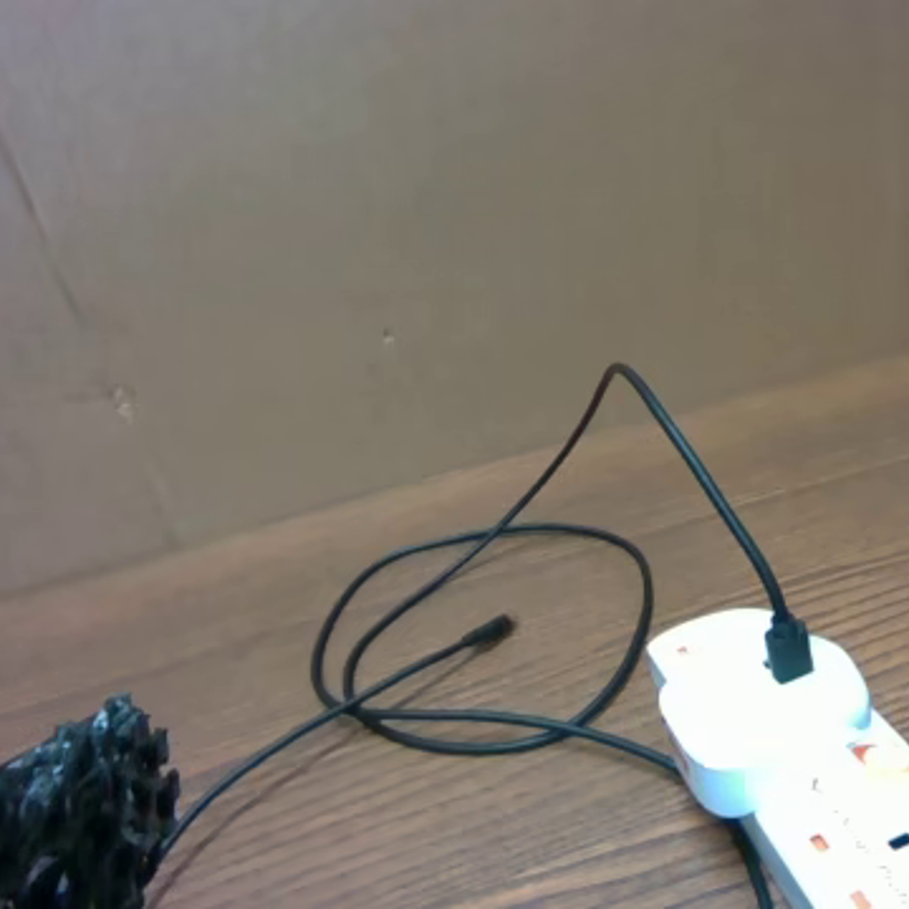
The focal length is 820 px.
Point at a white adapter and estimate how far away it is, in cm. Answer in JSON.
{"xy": [799, 766], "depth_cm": 26.9}
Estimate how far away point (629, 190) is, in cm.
58.5
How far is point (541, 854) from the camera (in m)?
0.304
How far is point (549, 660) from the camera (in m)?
0.404
